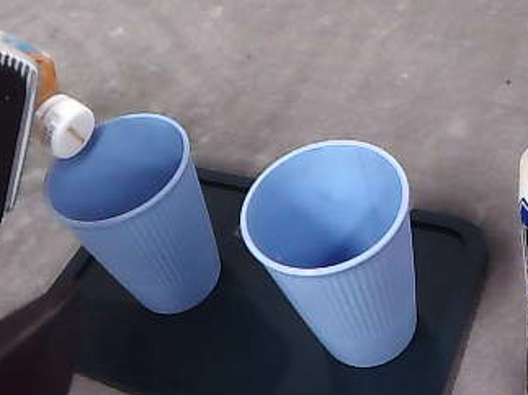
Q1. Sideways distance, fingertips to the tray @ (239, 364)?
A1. Left 4.3 centimeters.

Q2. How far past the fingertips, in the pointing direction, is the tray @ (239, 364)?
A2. About 23.4 centimeters.

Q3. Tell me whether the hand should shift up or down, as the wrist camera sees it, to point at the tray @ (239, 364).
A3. Down.

